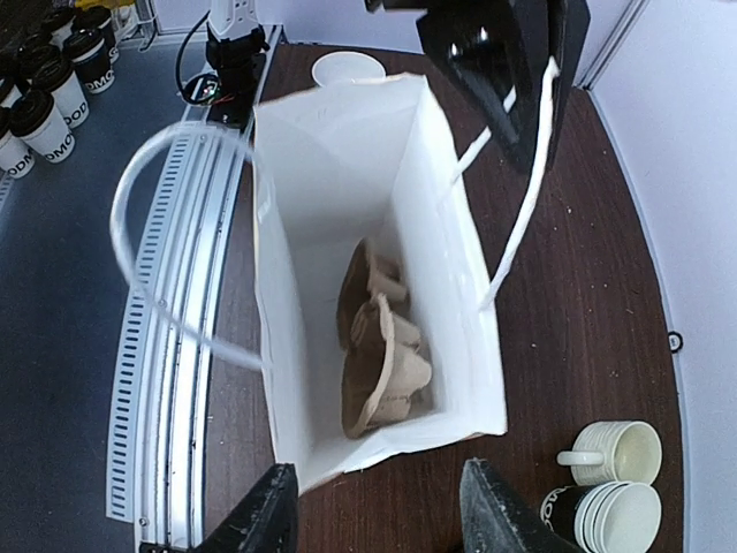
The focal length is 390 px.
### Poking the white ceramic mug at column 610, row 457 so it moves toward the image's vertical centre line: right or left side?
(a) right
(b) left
(a) right

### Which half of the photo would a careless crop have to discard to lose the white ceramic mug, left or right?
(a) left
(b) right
(b) right

